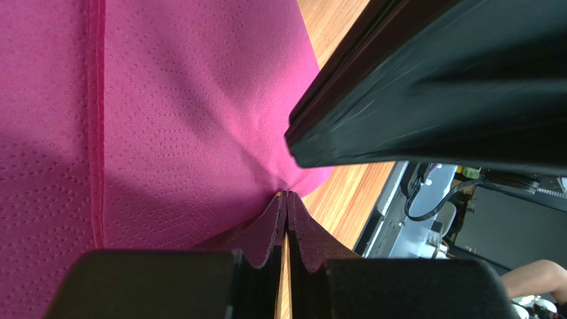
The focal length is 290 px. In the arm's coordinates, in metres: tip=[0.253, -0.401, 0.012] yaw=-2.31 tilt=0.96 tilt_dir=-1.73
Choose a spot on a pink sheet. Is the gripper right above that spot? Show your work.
Pink sheet: at (152, 87)
Where the gripper would land: (284, 198)
Gap right in the image ≈ -0.061 m
Gap up in the image ≈ 0.064 m
Image right, in the arm's axes = (cos(yaw), sin(yaw)) = (cos(-2.31), sin(-2.31)) = (-0.674, -0.739)
Image up, in the arm's axes = (-sin(yaw), cos(yaw)) = (0.739, -0.674)
Move = gap right × image right + gap up × image up = -0.061 × (-0.674, -0.739) + 0.064 × (0.739, -0.674) = (0.088, 0.002) m
Target = tip + move = (0.253, -0.401) + (0.088, 0.002) = (0.341, -0.399) m
Distance to move = √(0.088² + 0.002²) = 0.088 m
Lined up (within 0.02 m)? 0.088 ≥ 0.02, so no
